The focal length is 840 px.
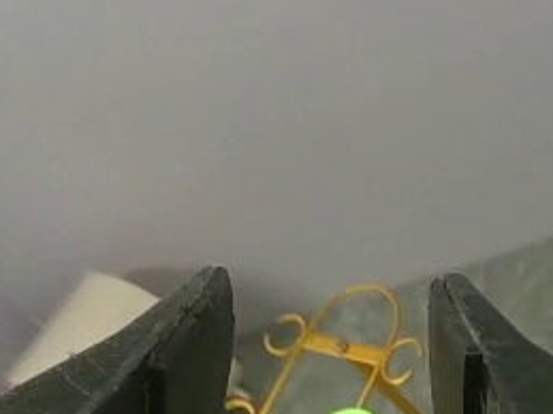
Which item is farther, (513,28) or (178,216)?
(178,216)

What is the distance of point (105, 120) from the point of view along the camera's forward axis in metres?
0.962

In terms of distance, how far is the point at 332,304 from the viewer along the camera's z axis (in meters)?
1.132

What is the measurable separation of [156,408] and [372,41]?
75.5 centimetres

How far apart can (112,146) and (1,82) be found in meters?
0.137

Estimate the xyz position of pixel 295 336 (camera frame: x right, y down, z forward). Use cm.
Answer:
(2.9, 17.9, 117.7)

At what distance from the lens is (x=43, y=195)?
3.546 ft

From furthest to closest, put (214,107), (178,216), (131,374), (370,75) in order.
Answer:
(178,216)
(214,107)
(370,75)
(131,374)

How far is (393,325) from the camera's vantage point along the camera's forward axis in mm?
1067

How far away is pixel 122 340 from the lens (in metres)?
0.113

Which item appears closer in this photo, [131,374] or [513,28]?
[131,374]

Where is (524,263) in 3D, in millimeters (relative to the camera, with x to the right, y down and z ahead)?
(300, 69, 994)

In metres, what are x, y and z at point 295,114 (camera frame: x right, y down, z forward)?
(0.022, -0.100, 0.909)

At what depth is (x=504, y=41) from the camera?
0.791 m

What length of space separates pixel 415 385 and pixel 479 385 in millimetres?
923

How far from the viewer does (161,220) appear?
108.3cm

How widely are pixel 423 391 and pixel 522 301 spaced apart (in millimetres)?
155

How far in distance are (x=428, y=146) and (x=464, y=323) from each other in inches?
32.10

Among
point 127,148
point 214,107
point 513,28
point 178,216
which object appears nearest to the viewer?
point 513,28

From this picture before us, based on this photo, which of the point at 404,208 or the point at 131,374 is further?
the point at 404,208

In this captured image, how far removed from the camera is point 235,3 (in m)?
0.812

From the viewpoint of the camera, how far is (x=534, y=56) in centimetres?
79.8

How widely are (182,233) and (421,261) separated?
30.8cm
